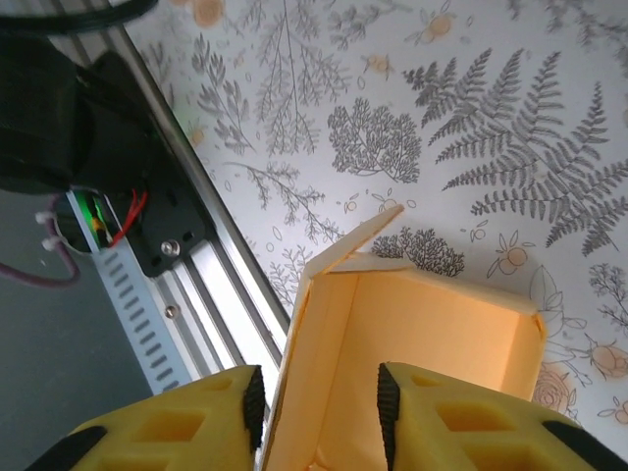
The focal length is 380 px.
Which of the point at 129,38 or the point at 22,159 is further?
the point at 129,38

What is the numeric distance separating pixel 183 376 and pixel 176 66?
25.2 cm

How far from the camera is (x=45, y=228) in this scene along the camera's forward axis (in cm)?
35.3

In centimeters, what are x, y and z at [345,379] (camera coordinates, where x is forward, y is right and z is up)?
(25.6, 1.9, -9.6)

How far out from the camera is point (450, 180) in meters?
0.24

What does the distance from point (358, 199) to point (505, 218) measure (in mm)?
92

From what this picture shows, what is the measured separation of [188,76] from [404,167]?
194 mm

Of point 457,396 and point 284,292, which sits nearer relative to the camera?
point 457,396

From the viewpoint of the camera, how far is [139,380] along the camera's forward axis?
31.2cm

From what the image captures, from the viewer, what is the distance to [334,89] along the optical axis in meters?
0.27

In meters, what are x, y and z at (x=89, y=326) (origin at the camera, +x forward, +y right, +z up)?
(0.334, -0.200, -0.080)

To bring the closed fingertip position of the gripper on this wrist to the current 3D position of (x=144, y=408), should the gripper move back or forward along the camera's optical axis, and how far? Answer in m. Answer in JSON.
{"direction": "back", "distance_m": 0.025}

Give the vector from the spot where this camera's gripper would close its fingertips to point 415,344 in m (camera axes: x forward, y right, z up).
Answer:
(0.148, 0.061, -0.034)

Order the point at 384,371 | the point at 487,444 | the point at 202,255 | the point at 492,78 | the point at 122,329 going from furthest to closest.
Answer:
the point at 122,329, the point at 202,255, the point at 492,78, the point at 384,371, the point at 487,444

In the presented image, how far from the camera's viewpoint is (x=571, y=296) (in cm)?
21.5

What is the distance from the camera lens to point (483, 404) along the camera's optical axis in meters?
0.07

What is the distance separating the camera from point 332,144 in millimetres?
268

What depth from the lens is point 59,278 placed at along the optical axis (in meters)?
0.35

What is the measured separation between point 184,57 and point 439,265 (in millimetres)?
260

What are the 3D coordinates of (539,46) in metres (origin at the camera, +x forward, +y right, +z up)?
(0.227, 0.134, 0.113)

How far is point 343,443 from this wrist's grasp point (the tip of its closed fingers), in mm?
191

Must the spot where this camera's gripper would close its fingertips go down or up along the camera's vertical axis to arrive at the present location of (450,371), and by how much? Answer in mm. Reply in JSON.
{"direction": "down", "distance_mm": 48}

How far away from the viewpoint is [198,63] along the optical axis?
31.0cm

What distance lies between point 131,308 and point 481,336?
268 mm

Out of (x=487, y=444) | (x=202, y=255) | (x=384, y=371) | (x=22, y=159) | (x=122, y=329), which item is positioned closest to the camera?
(x=487, y=444)

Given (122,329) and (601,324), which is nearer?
(601,324)

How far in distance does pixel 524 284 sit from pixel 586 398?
0.227ft
